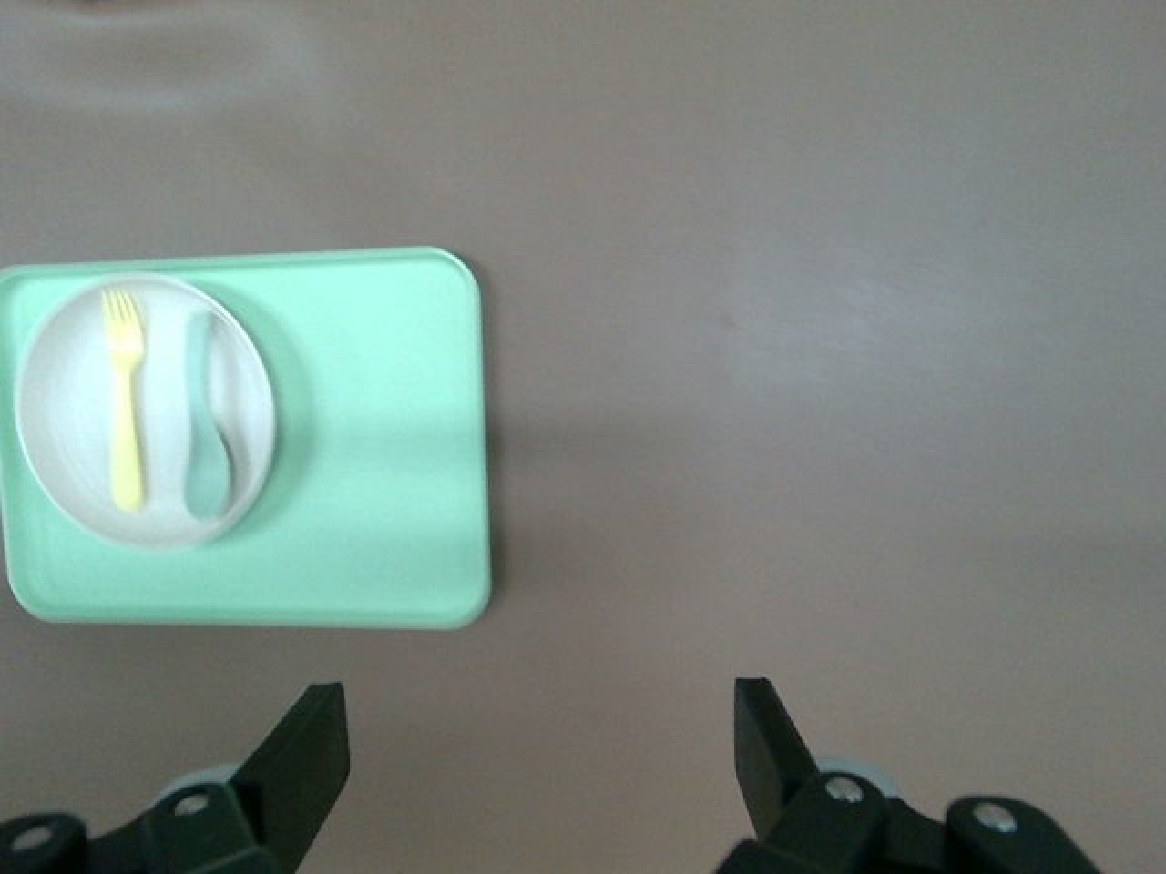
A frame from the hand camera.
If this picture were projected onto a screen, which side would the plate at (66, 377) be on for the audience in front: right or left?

left

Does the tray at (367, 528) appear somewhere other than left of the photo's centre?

no

